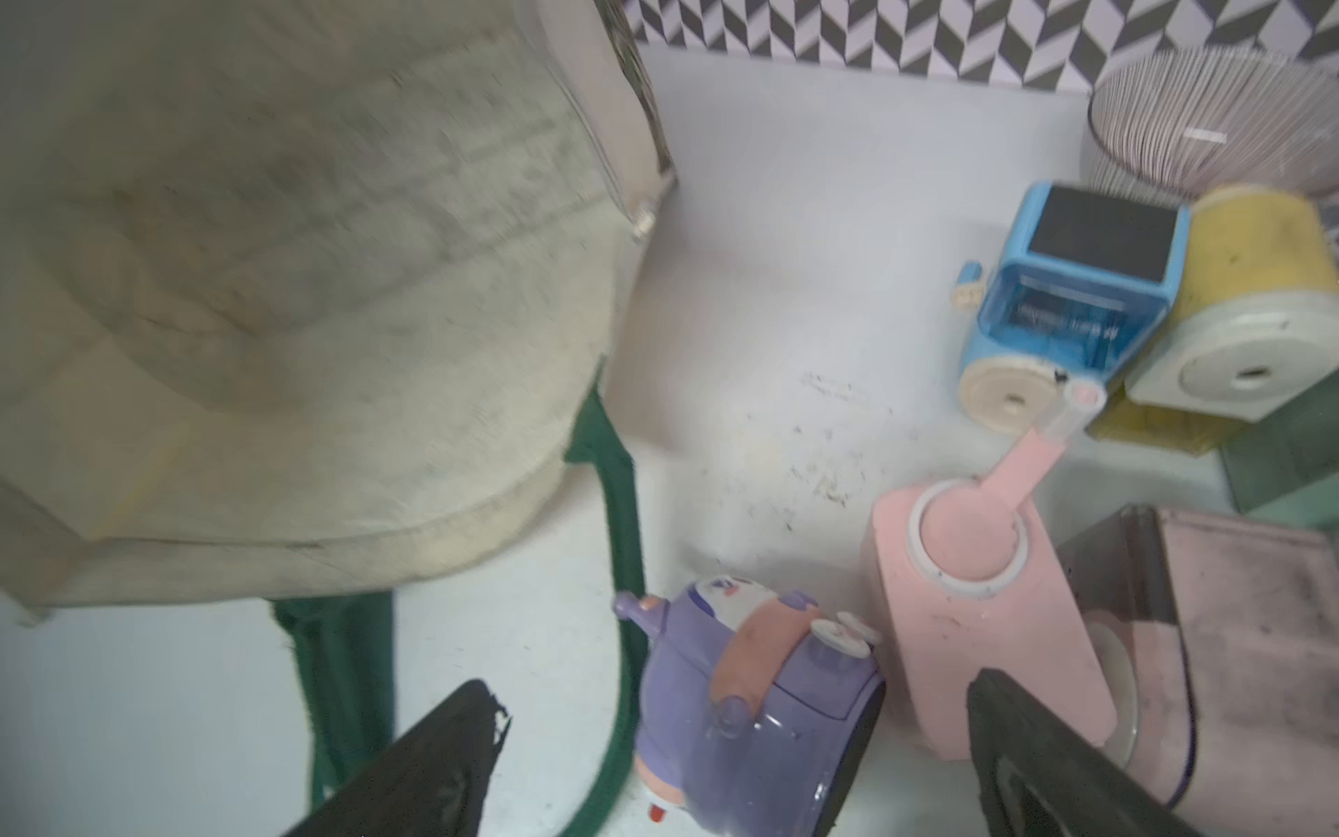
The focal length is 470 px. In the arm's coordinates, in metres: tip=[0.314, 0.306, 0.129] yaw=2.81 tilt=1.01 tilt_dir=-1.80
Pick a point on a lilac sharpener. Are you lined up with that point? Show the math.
Lilac sharpener: at (754, 695)
Where the gripper would land, going straight down: (721, 703)
Error right in the picture ≈ 0.009 m
Error up in the picture ≈ 0.002 m
Picture right, in the arm's axes = (cos(yaw), sin(yaw)) = (cos(2.81), sin(2.81)) = (-0.946, 0.326)
Picture up, in the arm's axes = (-sin(yaw), cos(yaw)) = (-0.326, -0.946)
Move = error right × picture right + error up × picture up = 0.009 × (-0.946, 0.326) + 0.002 × (-0.326, -0.946) = (-0.009, 0.001) m
New position = tip + move = (0.314, 0.306) + (-0.009, 0.001) = (0.305, 0.307) m
Length of the move = √((-0.009)² + 0.001²) = 0.009 m
Lined up (within 0.02 m)? 0.009 < 0.02, so yes
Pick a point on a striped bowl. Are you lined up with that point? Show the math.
Striped bowl: at (1202, 123)
Where the gripper would land, going straight down: (721, 703)
Error right in the picture ≈ 0.273 m
Error up in the picture ≈ 0.263 m
Picture right, in the arm's axes = (cos(yaw), sin(yaw)) = (cos(2.81), sin(2.81)) = (-0.946, 0.326)
Picture up, in the arm's axes = (-sin(yaw), cos(yaw)) = (-0.326, -0.946)
Move = error right × picture right + error up × picture up = 0.273 × (-0.946, 0.326) + 0.263 × (-0.326, -0.946) = (-0.344, -0.160) m
New position = tip + move = (0.314, 0.306) + (-0.344, -0.160) = (-0.030, 0.146) m
Length of the move = √((-0.344)² + (-0.160)²) = 0.379 m
Lined up (within 0.02 m)? 0.379 ≥ 0.02, so no
